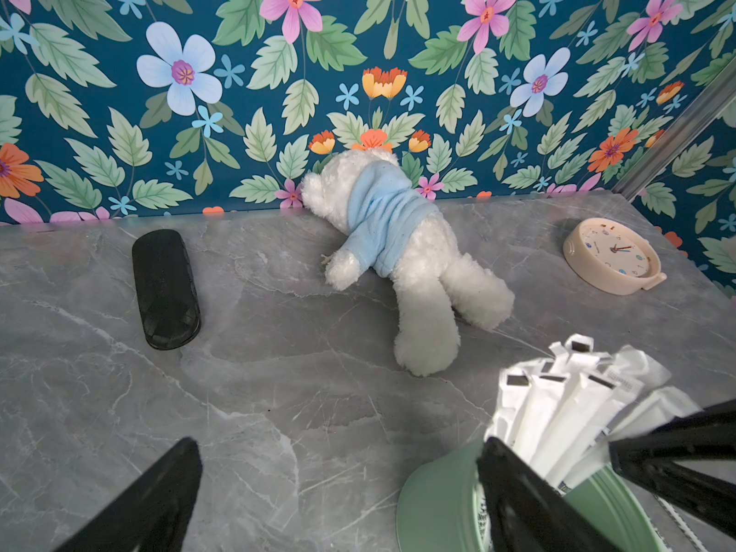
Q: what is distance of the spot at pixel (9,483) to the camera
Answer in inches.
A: It's roughly 9.7 inches from the lens.
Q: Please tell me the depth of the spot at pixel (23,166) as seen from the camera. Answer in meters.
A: I'd estimate 0.356 meters.
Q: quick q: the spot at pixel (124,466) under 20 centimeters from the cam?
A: No
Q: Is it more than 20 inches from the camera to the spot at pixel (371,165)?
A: No
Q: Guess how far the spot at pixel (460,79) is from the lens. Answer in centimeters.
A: That's 44.0 centimeters.
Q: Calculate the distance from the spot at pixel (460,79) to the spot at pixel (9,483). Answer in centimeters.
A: About 64.4 centimeters apart.
